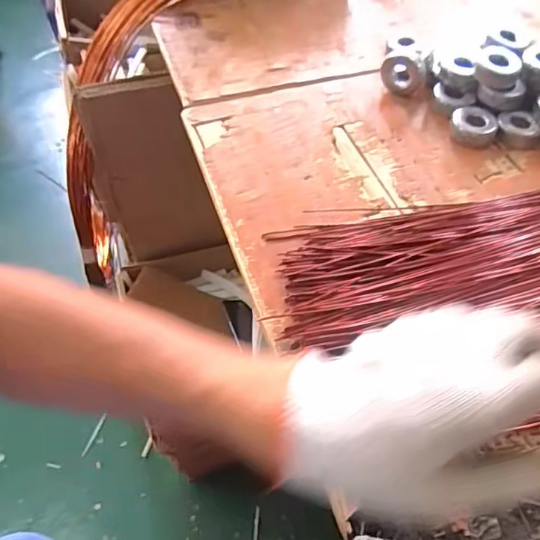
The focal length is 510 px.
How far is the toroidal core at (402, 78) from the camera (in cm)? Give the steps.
Opposite edges: (380, 75), (424, 75)
Physical size: about 5.4 cm
Size in the image = 424 - 380 = 44 px
Distance = focal length * physical size / size in the image = 510 * 5.4 / 44 = 62.6 cm
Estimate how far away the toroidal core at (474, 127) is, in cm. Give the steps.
Opposite edges: (449, 126), (498, 126)
Physical size: about 5.6 cm
Size in the image = 498 - 449 = 49 px
Distance = focal length * physical size / size in the image = 510 * 5.6 / 49 = 58.3 cm
